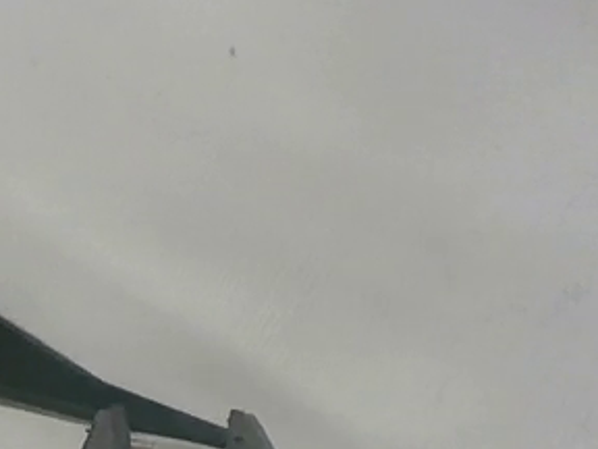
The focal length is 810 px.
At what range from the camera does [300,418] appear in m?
0.408

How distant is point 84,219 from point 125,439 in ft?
1.194

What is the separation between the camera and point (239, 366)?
42.2cm

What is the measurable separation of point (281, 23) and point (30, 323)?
0.729 feet

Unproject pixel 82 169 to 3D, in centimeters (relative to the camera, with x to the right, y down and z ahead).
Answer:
(-12.9, -3.3, 47.6)

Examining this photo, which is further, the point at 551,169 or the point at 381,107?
the point at 381,107

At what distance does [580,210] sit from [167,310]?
21.4 cm

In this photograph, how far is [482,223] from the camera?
1.370 ft

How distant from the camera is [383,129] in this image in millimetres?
442

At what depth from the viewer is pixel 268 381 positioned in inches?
16.42

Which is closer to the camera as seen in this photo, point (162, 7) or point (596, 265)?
point (596, 265)

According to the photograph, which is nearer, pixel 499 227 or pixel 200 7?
pixel 499 227

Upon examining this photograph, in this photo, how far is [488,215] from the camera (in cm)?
41.8

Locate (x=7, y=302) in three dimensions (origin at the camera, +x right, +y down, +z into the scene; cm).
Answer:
(-17.3, 4.5, 46.3)

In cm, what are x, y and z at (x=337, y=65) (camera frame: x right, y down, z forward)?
(1.9, -8.4, 45.8)

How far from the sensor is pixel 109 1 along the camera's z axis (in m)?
0.504

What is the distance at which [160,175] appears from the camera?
1.520 feet

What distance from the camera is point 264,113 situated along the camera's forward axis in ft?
1.508

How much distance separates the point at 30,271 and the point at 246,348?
5.60 inches

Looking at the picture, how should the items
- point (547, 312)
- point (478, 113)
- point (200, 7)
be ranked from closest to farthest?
point (547, 312) < point (478, 113) < point (200, 7)

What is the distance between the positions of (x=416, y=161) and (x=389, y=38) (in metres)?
0.071

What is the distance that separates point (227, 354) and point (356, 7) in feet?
0.658

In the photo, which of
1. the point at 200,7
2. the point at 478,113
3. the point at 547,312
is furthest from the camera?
the point at 200,7
